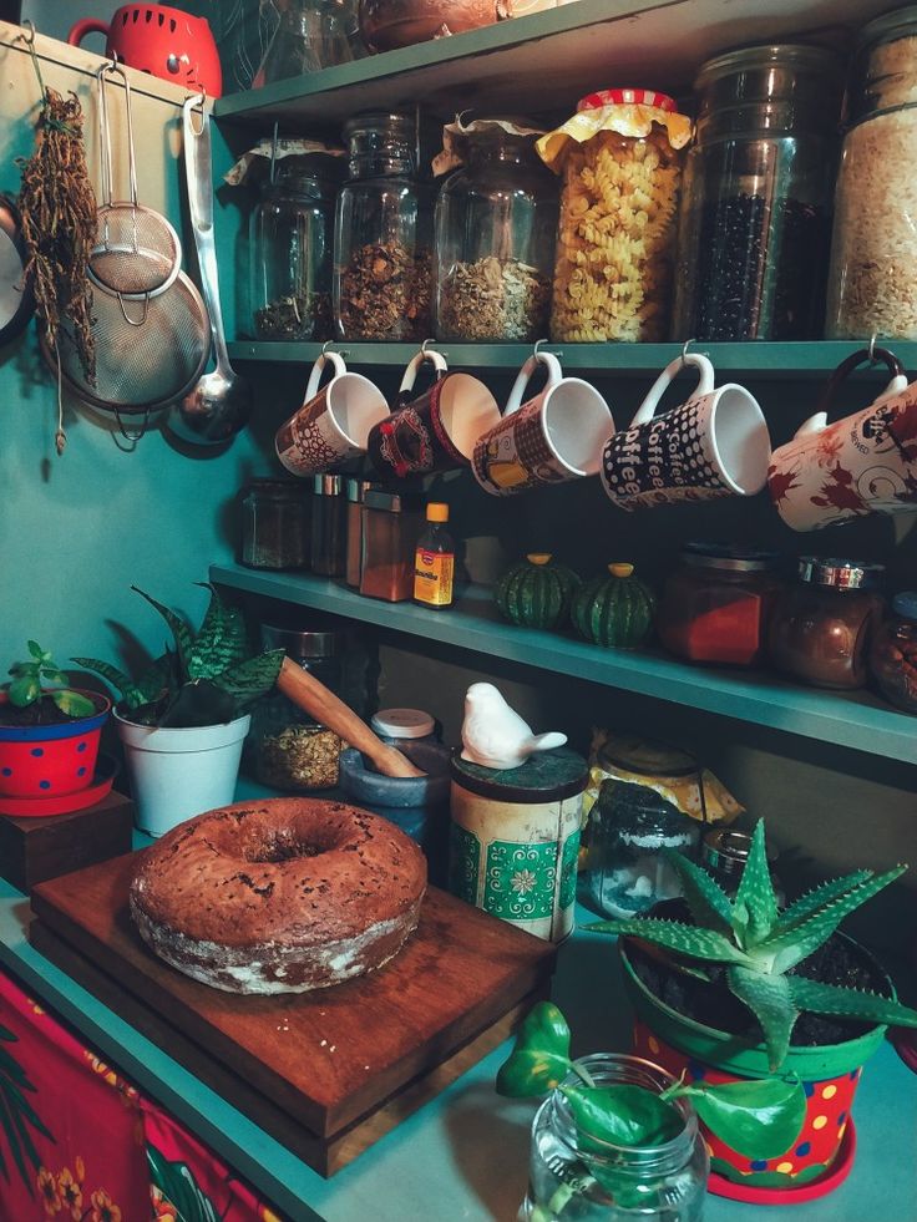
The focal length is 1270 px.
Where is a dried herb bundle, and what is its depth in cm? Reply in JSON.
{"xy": [61, 223], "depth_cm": 98.5}
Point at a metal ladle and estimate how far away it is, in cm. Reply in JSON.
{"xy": [218, 385], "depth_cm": 114.1}
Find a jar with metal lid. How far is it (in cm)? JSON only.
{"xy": [759, 197], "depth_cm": 81.6}
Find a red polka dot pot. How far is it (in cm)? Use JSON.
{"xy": [753, 1064], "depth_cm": 71.6}
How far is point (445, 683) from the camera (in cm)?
118.8
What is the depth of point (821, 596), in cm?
84.9
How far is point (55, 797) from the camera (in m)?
0.986
